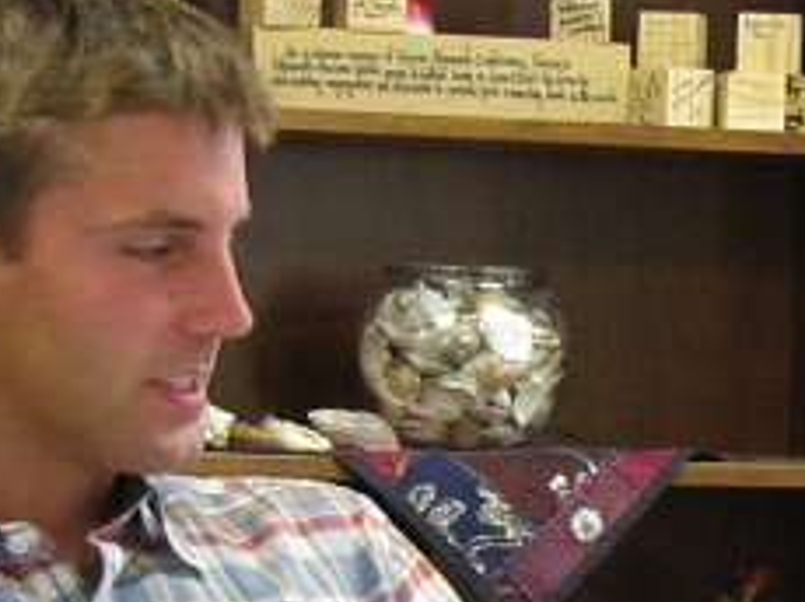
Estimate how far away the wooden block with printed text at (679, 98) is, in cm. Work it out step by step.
Edges: (632, 99), (716, 99)
Physical size ≈ 9.3 cm
Size in pixels = 716 − 632 = 84 px
Focal length ≈ 2960 px
Depth = focal length × physical size / size in pixels = 2960 × 9.3 / 84 = 327.7 cm
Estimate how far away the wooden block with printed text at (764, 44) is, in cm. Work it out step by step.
Edges: (734, 44), (802, 44)
Physical size ≈ 7.7 cm
Size in pixels = 802 − 734 = 68 px
Depth = focal length × physical size / size in pixels = 2960 × 7.7 / 68 = 335.2 cm
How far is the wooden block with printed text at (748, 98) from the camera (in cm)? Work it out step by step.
Edges: (716, 99), (788, 99)
Physical size ≈ 7.9 cm
Size in pixels = 788 − 716 = 72 px
Depth = focal length × physical size / size in pixels = 2960 × 7.9 / 72 = 324.8 cm
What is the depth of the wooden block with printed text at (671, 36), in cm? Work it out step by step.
Edges: (635, 39), (708, 39)
Physical size ≈ 8.2 cm
Size in pixels = 708 − 635 = 73 px
Depth = focal length × physical size / size in pixels = 2960 × 8.2 / 73 = 332.5 cm
